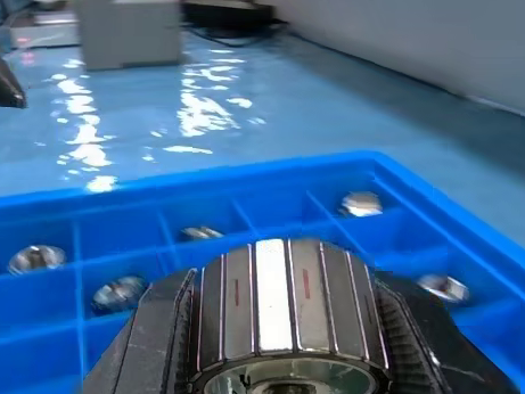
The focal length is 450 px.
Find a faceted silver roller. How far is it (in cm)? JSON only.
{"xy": [288, 349], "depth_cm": 6.9}
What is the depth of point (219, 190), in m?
0.282
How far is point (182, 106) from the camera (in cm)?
61.5
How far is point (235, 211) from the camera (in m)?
0.291
